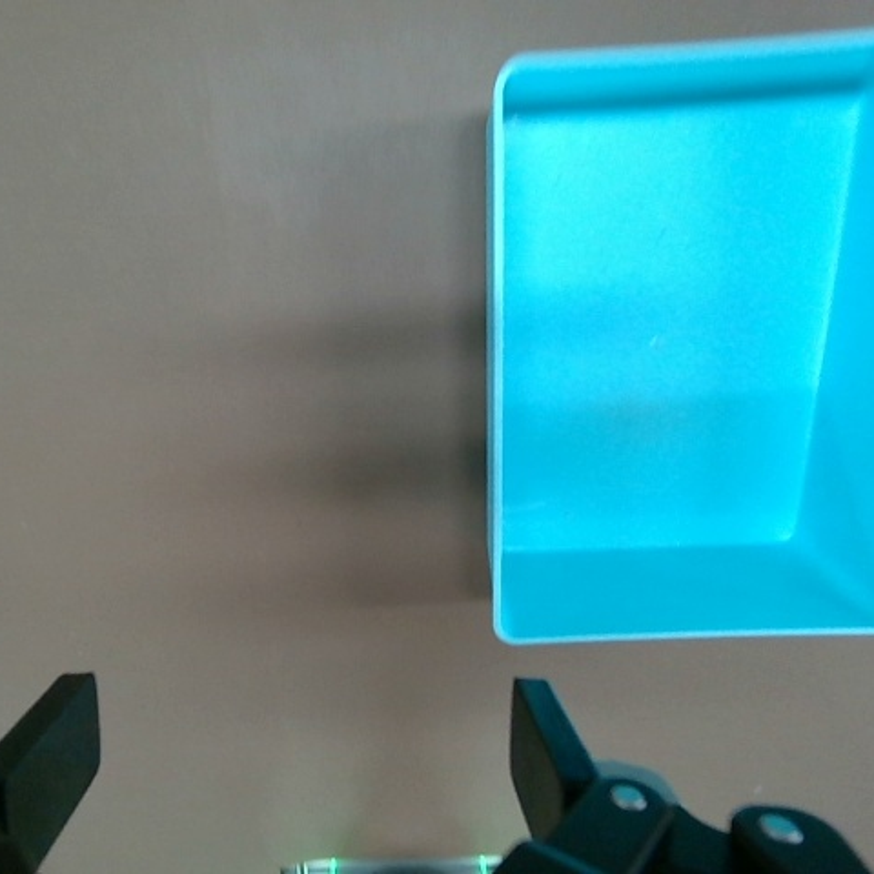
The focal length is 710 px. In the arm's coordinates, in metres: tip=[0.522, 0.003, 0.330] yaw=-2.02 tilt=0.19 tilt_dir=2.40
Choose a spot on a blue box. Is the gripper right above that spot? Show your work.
Blue box: pixel (711, 299)
Spot straight below the gripper: (362, 386)
Error right in the image ≈ 0.227 m
Error up in the image ≈ 0.057 m
Image right, in the arm's axes = (cos(yaw), sin(yaw)) = (cos(-2.02), sin(-2.02)) = (-0.434, -0.901)
Image up, in the arm's axes = (-sin(yaw), cos(yaw)) = (0.901, -0.434)
Move = error right × image right + error up × image up = 0.227 × (-0.434, -0.901) + 0.057 × (0.901, -0.434) = (-0.047, -0.229) m
Goal = tip + move = (0.522, 0.003) + (-0.047, -0.229) = (0.475, -0.226) m
Distance to move = √((-0.047)² + (-0.229)²) = 0.234 m
Lined up (within 0.02 m)? 0.234 ≥ 0.02, so no
